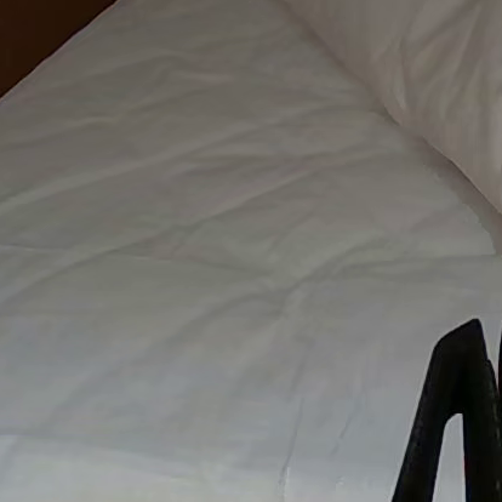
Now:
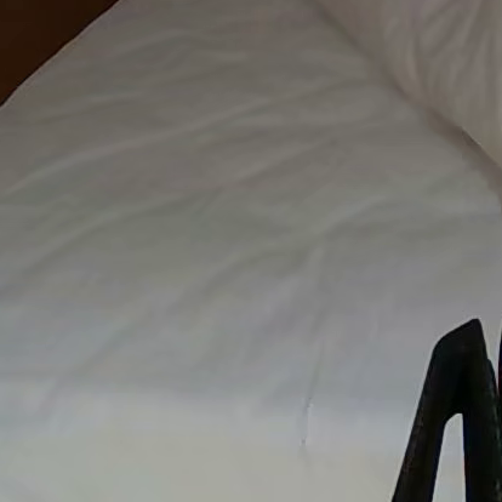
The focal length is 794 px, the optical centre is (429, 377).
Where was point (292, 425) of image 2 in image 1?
[269, 488]
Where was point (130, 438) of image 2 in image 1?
[95, 499]
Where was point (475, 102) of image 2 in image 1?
[467, 135]
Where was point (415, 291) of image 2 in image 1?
[401, 341]
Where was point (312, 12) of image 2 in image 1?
[298, 31]
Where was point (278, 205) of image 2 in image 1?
[257, 243]
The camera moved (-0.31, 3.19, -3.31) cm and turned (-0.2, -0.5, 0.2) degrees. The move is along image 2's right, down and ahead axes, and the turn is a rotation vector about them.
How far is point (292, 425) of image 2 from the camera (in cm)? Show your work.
Match in image 1: (269, 488)
Lens distortion: small
Corrected for the turn = (269, 488) rotated by (0.2, 0.5, -0.2) degrees = (277, 486)
Parallax in y = 486 - 425 = 61 px
Pixels from centre = 486 - 377 = 109 px
Depth = (focal length × move down - pixels from centre × move ahead) / parallax = (794 × 3.19 - 109 × (-3.31)) / 61 = (2532.86 - (-360.79)) / 61 = 2893.65 / 61 = 47.4 cm
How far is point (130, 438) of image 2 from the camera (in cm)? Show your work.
Match in image 1: (95, 499)
Lens distortion: small
Corrected for the turn = (95, 499) rotated by (0.2, 0.5, -0.2) degrees = (104, 497)
Parallax in y = 497 - 438 = 59 px
Pixels from centre = 497 - 377 = 120 px
Depth = (focal length × move down - pixels from centre × move ahead) / parallax = (794 × 3.19 - 120 × (-3.31)) / 59 = (2532.86 - (-397.2)) / 59 = 2930.06 / 59 = 49.7 cm
